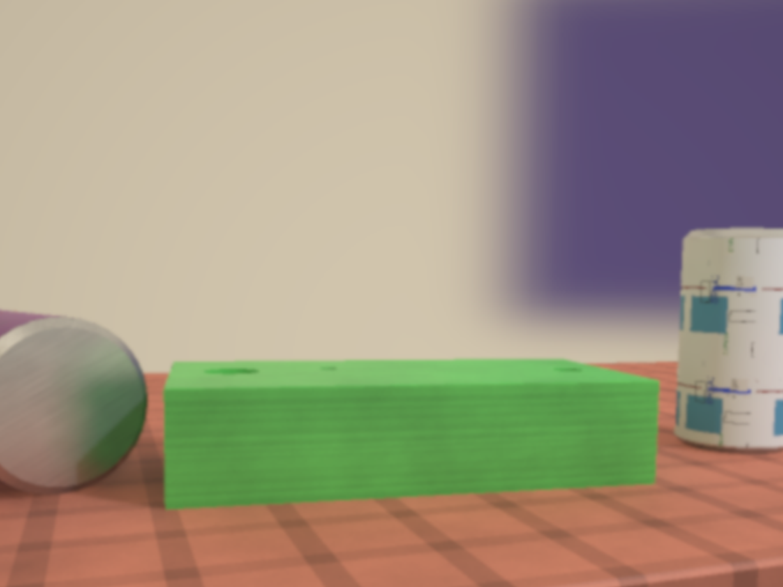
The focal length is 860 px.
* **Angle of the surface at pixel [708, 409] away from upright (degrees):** 0 deg
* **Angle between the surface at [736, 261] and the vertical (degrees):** 0 deg
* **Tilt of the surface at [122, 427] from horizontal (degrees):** 90 deg
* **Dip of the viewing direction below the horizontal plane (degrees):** 1 deg
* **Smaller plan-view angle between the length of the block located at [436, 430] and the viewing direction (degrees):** 78 deg
